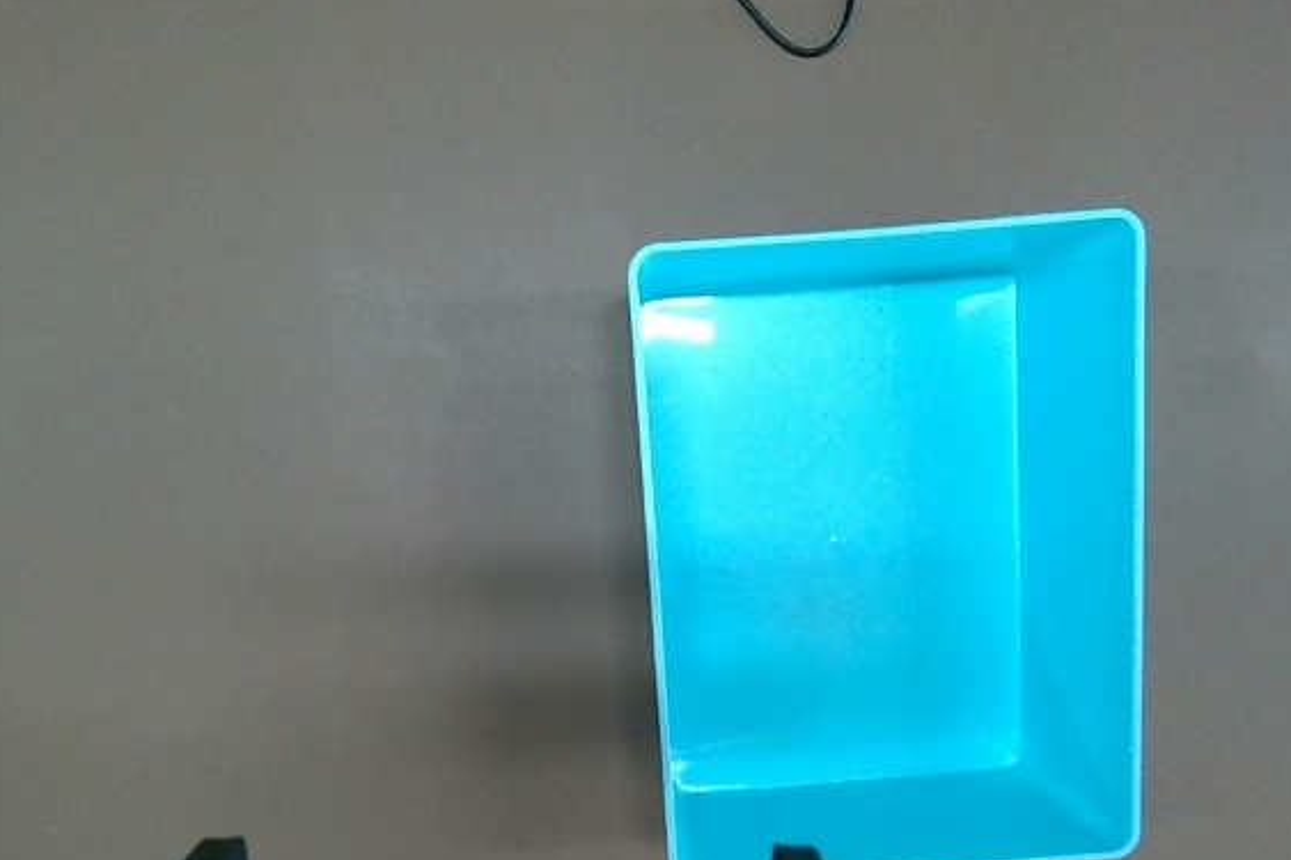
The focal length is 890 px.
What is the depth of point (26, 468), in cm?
51.6
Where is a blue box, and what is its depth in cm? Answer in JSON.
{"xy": [888, 416], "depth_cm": 51.8}
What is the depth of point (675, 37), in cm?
49.4
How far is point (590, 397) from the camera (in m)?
0.515
